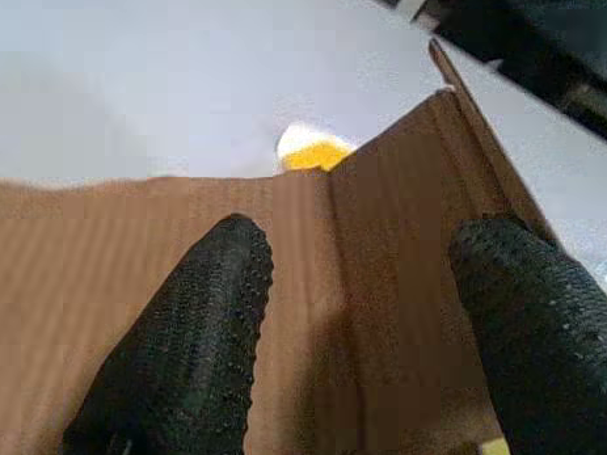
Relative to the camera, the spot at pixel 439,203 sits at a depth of 13.1 centimeters.
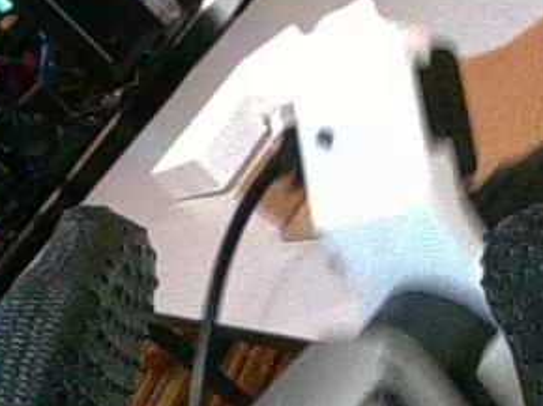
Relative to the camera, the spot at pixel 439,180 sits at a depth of 20.8 centimeters.
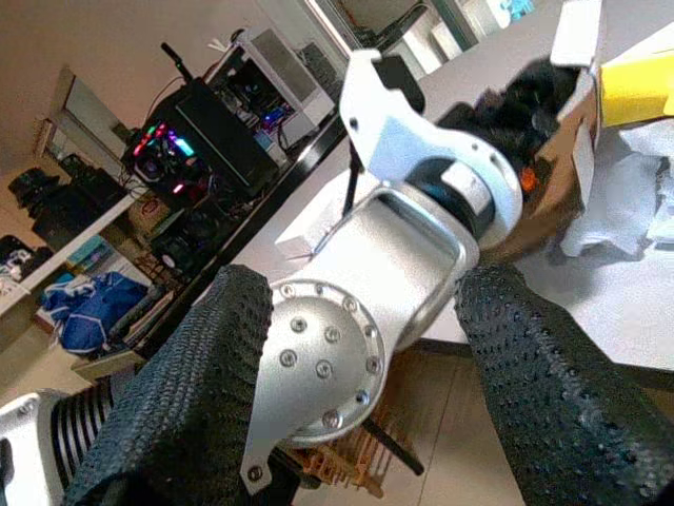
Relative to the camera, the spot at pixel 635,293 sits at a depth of 19.4 centimeters.
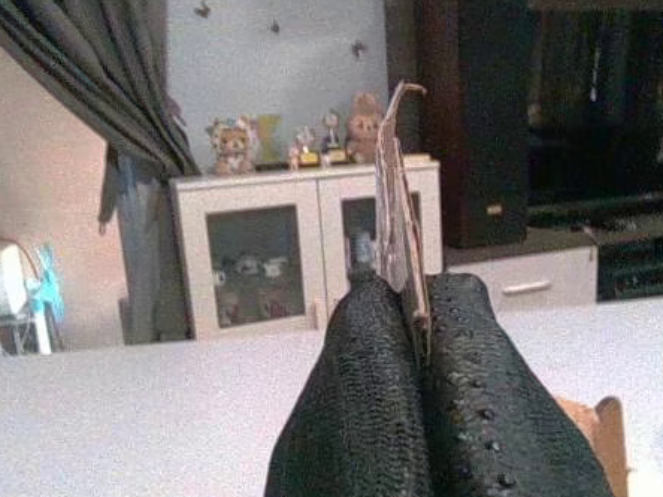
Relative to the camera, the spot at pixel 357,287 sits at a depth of 9.0 centimeters.
